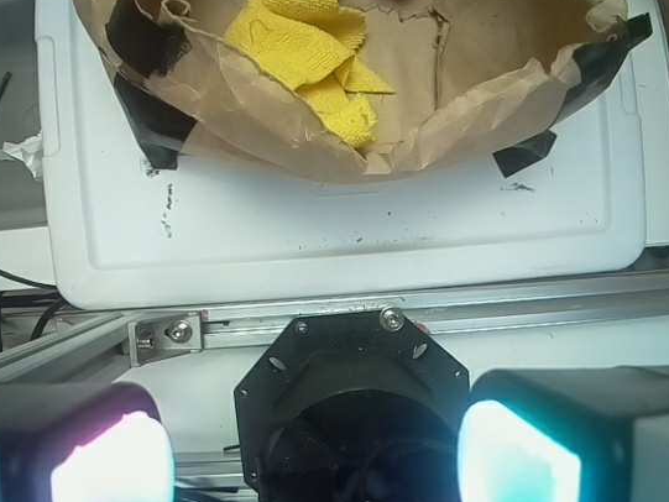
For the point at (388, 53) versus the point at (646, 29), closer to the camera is the point at (646, 29).
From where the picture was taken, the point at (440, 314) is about 263 millimeters away.
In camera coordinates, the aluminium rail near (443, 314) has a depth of 263 millimeters.
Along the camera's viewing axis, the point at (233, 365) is 264 millimeters out.
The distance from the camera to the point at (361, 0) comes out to 260 millimeters.
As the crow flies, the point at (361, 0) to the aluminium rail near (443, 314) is 207 millimeters.
